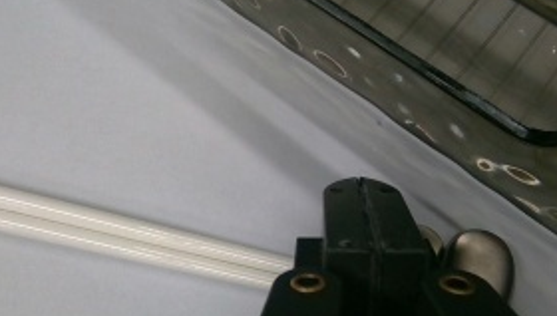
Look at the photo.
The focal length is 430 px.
Nearer to camera: the point at <442, 309>, or the point at <191, 301>? Answer: The point at <442, 309>.
Quick check: how far is the point at <376, 66> from the point at <191, 301>? No need to be exact. Answer: 73 millimeters.
How far off is the point at <24, 154> from whoever took this picture? No need to be exact. Answer: 128 millimeters.
